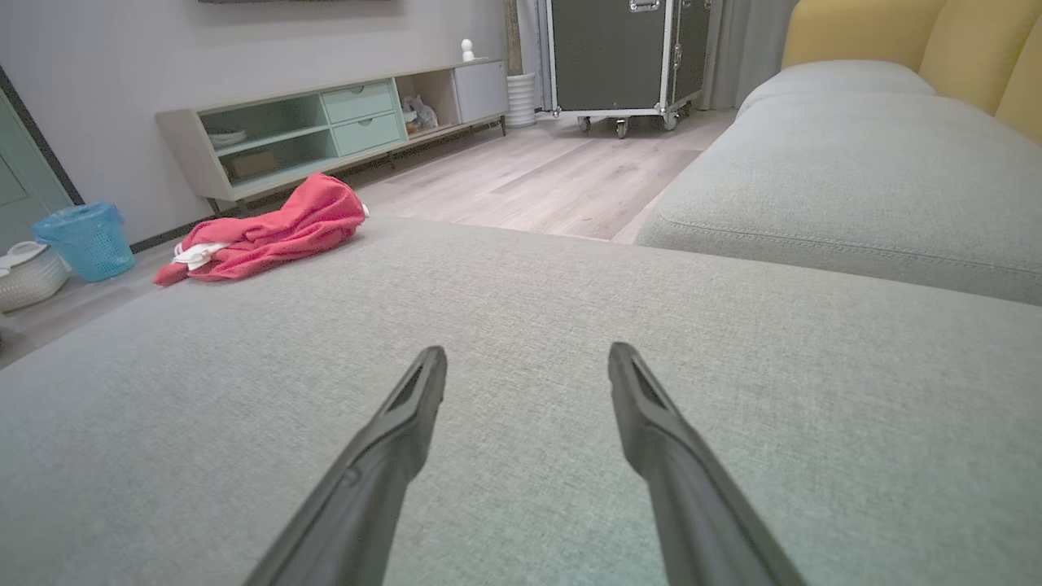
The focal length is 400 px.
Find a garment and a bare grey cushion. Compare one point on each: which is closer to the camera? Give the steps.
Garment: pixel (287, 234), depth ≈ 43.0 cm
Bare grey cushion: pixel (851, 381), depth ≈ 19.5 cm
Compare the depths: 19.5 < 43.0
Answer: bare grey cushion
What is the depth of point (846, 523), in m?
0.141
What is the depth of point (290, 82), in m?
2.001
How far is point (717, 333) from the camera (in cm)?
23.6
